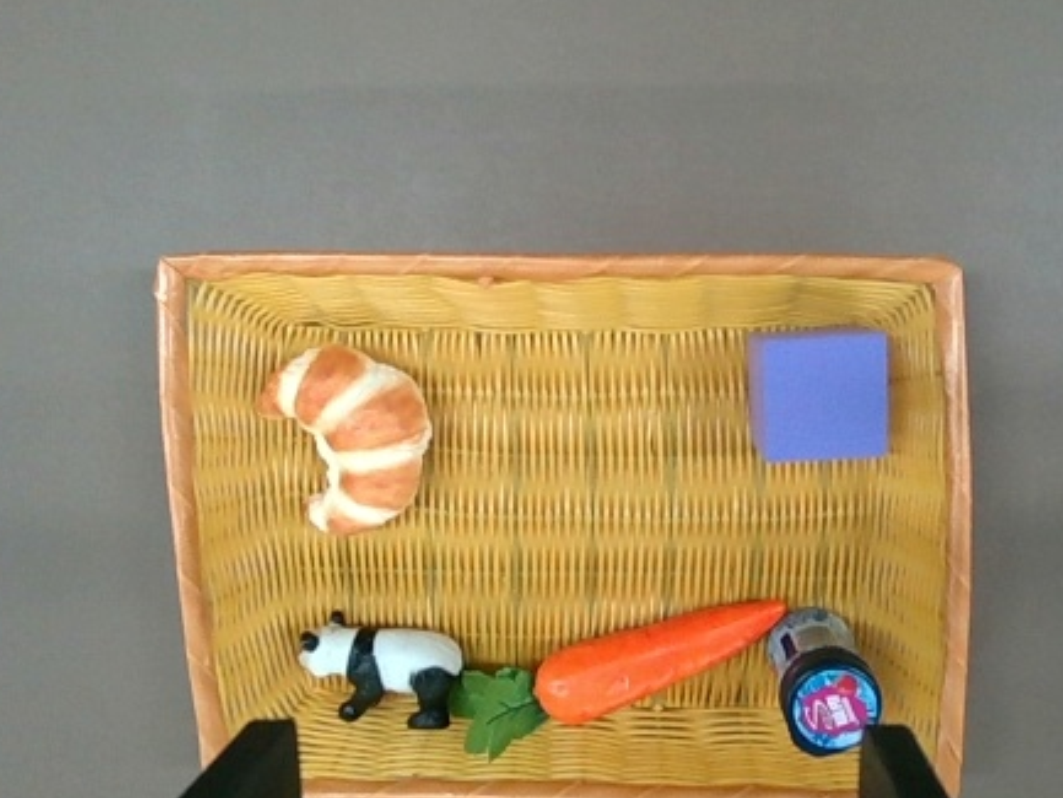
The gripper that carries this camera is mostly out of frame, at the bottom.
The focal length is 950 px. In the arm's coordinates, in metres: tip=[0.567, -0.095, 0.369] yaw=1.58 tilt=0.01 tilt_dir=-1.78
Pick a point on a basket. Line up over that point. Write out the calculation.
Basket: at (600, 497)
Where the gripper would land: (631, 476)
Error right in the picture ≈ -0.018 m
Error up in the picture ≈ -0.011 m
Picture right, in the arm's axes = (cos(yaw), sin(yaw)) = (cos(1.58), sin(1.58)) = (-0.009, 1.000)
Picture up, in the arm's axes = (-sin(yaw), cos(yaw)) = (-1.000, -0.009)
Move = error right × picture right + error up × picture up = -0.018 × (-0.009, 1.000) + (-0.011) × (-1.000, -0.009) = (0.011, -0.018) m
Target = tip + move = (0.567, -0.095) + (0.011, -0.018) = (0.578, -0.113) m
Distance to move = √(0.011² + (-0.018)²) = 0.021 m
Lined up before moving (within 0.02 m)? 0.021 ≥ 0.02, so no
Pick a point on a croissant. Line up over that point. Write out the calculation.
Croissant: at (362, 408)
Where the gripper would land: (631, 476)
Error right in the picture ≈ -0.134 m
Error up in the picture ≈ 0.044 m
Picture right, in the arm's axes = (cos(yaw), sin(yaw)) = (cos(1.58), sin(1.58)) = (-0.009, 1.000)
Picture up, in the arm's axes = (-sin(yaw), cos(yaw)) = (-1.000, -0.009)
Move = error right × picture right + error up × picture up = -0.134 × (-0.009, 1.000) + 0.044 × (-1.000, -0.009) = (-0.043, -0.134) m
Target = tip + move = (0.567, -0.095) + (-0.043, -0.134) = (0.524, -0.229) m
Distance to move = √((-0.043)² + (-0.134)²) = 0.141 m
Lined up before moving (within 0.02 m)? 0.141 ≥ 0.02, so no
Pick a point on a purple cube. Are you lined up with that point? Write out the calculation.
Purple cube: at (818, 384)
Where the gripper would land: (631, 476)
Error right in the picture ≈ 0.093 m
Error up in the picture ≈ 0.052 m
Picture right, in the arm's axes = (cos(yaw), sin(yaw)) = (cos(1.58), sin(1.58)) = (-0.009, 1.000)
Picture up, in the arm's axes = (-sin(yaw), cos(yaw)) = (-1.000, -0.009)
Move = error right × picture right + error up × picture up = 0.093 × (-0.009, 1.000) + 0.052 × (-1.000, -0.009) = (-0.053, 0.093) m
Target = tip + move = (0.567, -0.095) + (-0.053, 0.093) = (0.514, -0.002) m
Distance to move = √((-0.053)² + 0.093²) = 0.107 m
Lined up (within 0.02 m)? 0.107 ≥ 0.02, so no
